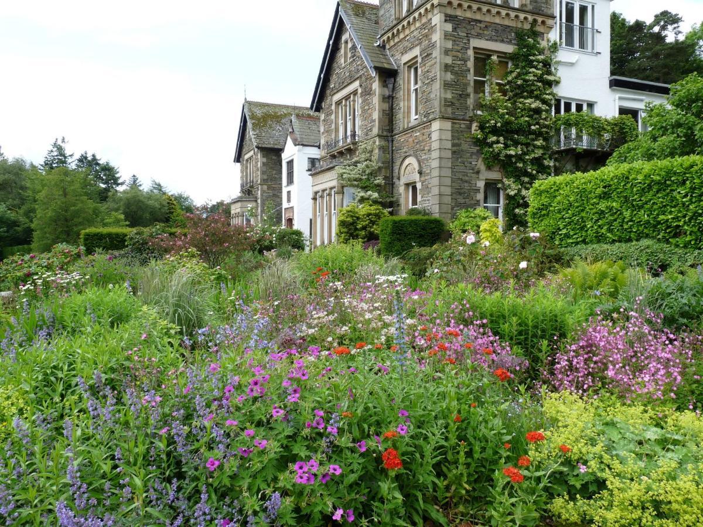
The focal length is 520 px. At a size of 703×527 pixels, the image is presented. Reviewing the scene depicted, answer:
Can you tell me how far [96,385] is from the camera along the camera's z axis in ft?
10.2

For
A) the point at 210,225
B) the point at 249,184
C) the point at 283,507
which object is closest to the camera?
the point at 283,507

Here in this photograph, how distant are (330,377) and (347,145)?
19450 mm

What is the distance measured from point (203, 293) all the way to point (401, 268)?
4.41 m

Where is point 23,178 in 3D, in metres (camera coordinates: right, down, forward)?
(-28.96, -7.52, 45.78)

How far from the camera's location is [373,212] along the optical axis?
62.2ft

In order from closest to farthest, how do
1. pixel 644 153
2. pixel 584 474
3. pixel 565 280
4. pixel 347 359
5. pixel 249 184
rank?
pixel 584 474 < pixel 347 359 < pixel 565 280 < pixel 644 153 < pixel 249 184

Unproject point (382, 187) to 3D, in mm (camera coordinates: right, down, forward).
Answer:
(1202, -2932, 19906)

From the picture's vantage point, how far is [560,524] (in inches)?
116

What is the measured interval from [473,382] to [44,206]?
34.1 metres

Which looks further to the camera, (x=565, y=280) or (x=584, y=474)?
(x=565, y=280)

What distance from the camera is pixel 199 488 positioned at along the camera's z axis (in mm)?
2607

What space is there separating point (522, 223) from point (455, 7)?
297 inches

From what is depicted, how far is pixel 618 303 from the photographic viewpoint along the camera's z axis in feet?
20.3

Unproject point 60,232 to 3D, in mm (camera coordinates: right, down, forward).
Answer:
(-17381, -1838, 31016)

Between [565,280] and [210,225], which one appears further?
[210,225]

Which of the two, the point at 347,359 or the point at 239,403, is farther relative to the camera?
the point at 347,359

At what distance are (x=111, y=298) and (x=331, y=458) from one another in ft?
14.5

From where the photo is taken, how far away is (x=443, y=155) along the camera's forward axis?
671 inches

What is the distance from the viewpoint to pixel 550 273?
1015 centimetres

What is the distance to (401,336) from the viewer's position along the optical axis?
340cm

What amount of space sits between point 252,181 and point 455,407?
1433 inches

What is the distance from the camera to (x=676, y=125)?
1493 centimetres
